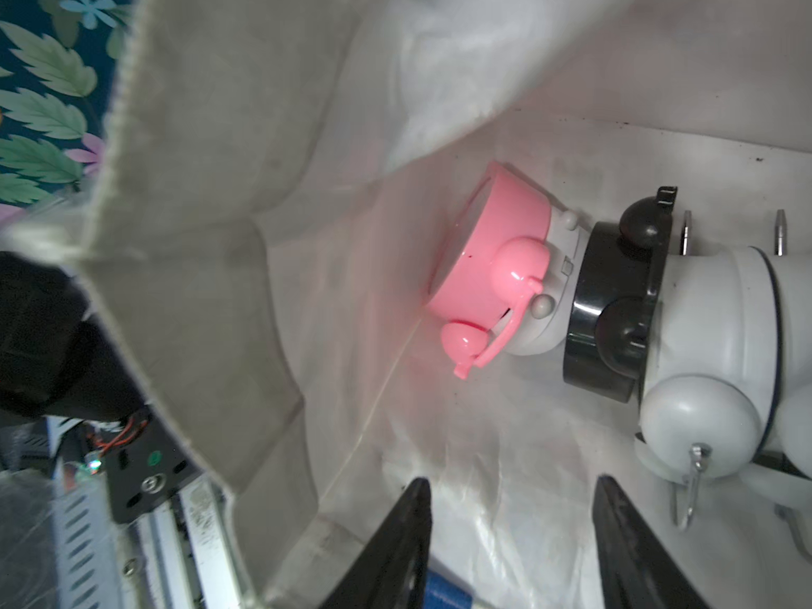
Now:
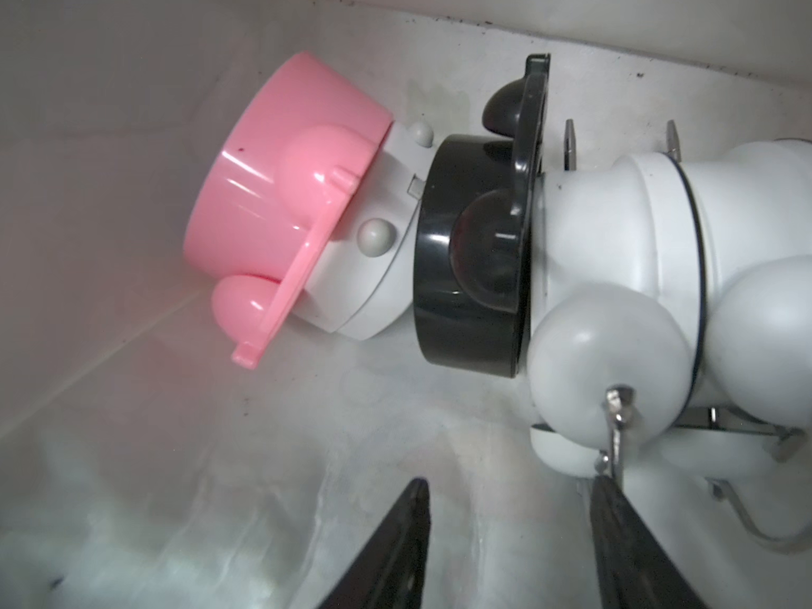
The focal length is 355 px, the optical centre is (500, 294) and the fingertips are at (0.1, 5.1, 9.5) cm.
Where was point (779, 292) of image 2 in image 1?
out of view
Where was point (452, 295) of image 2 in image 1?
[590, 346]
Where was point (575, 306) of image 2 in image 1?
[677, 387]
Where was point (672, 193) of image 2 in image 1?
[762, 305]
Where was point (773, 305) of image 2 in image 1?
out of view
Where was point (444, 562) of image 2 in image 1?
[572, 515]
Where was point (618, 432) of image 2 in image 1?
[696, 471]
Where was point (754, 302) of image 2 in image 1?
out of view
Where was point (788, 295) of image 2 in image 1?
out of view
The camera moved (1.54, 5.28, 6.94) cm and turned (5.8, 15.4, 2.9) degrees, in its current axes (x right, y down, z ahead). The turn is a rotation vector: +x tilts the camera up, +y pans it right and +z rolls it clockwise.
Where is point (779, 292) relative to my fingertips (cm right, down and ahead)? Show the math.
In image 1: out of view, so can't triangulate
Depth ~ 9.7 cm
Right of the camera = (x - centre x) * depth / focal length = (779 - 500) * 9.7 / 355 = 7.6 cm
Down from the camera = (y - centre y) * depth / focal length = (292 - 294) * 9.7 / 355 = -0.1 cm
From the fingertips = (right, down, depth) - fingertips = (7.6, -0.1, 9.7) - (0.1, 5.1, 9.5) = (7.5, -5.2, 0.2) cm
Is that point where the fingertips would close? no
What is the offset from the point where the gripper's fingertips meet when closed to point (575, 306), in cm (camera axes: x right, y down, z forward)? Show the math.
In image 1: (677, 387)
Lens distortion: small, but non-square pixels can throw off triangulation
Depth ~ 10.8 cm
Right of the camera = (x - centre x) * depth / focal length = (575 - 500) * 10.8 / 355 = 2.3 cm
Down from the camera = (y - centre y) * depth / focal length = (306 - 294) * 10.8 / 355 = 0.4 cm
From the fingertips = (right, down, depth) - fingertips = (2.3, 0.4, 10.8) - (0.1, 5.1, 9.5) = (2.2, -4.7, 1.3) cm
Is that point where the fingertips would close? no
